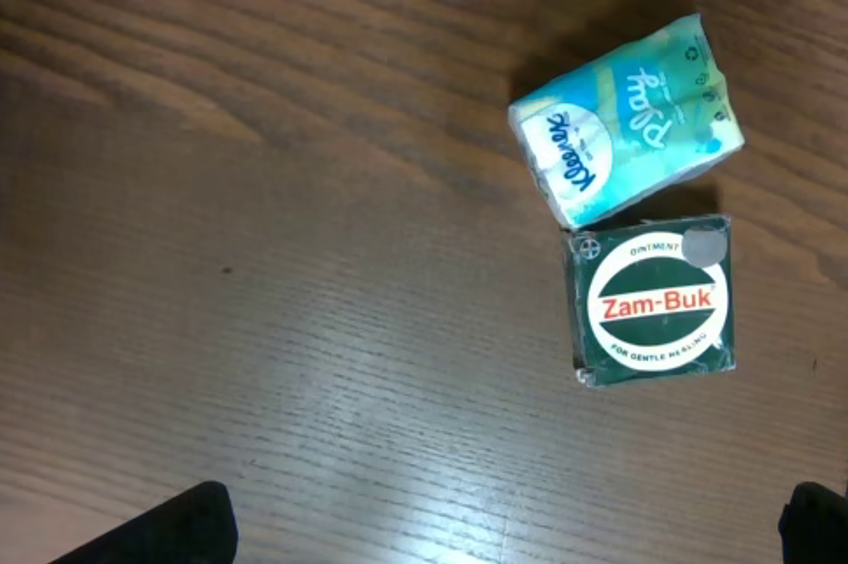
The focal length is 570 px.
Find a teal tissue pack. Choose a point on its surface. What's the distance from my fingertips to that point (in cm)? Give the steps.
Where the fingertips would meet: at (498, 518), depth: about 9.5 cm
Teal tissue pack: at (626, 125), depth: about 20.2 cm
Ahead = object depth - fingertip depth = 20.2 - 9.5 = 10.7 cm
Right of the fingertips: about 4.4 cm
Down from the fingertips: about -10.2 cm
Total distance = sqrt(ahead^2 + right^2 + down^2) = sqrt(10.7^2 + 4.4^2 + (-10.2)^2) = 15.4 cm
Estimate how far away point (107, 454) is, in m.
0.253
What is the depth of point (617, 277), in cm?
22.2
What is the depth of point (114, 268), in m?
0.237
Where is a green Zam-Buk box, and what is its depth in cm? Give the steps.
Location: (649, 272)
Edge pixels: (571, 310), (731, 291)
Size in pixels = sqrt((731 - 571)^2 + (310 - 291)^2) = 161 px
Physical size: about 6.3 cm
Distance = focal length * physical size / size in pixels = 570 * 6.3 / 161 = 22.3 cm
